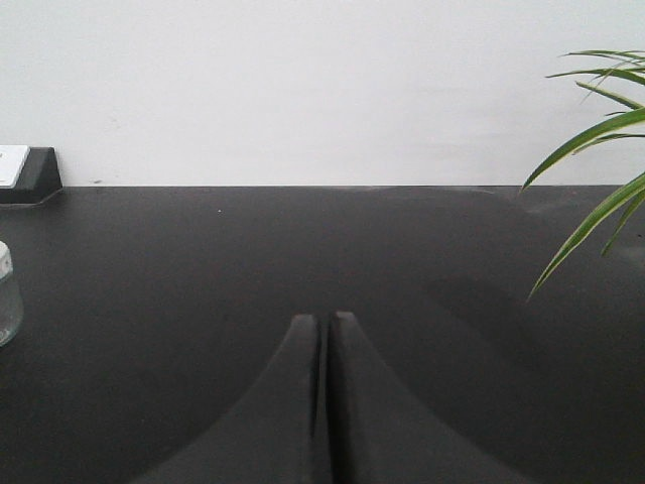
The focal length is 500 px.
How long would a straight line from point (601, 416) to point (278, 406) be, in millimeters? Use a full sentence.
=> The distance separating point (601, 416) and point (278, 406) is roughly 385 mm.
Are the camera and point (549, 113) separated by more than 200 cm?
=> no
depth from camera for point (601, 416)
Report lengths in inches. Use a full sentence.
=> Looking through the camera, point (601, 416) is about 14.8 in away.
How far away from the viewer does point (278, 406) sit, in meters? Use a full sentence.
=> Point (278, 406) lies at roughly 0.078 m from the camera.
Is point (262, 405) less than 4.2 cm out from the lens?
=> no
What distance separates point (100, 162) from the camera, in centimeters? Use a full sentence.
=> The z-distance from the camera to point (100, 162) is 84.5 cm.
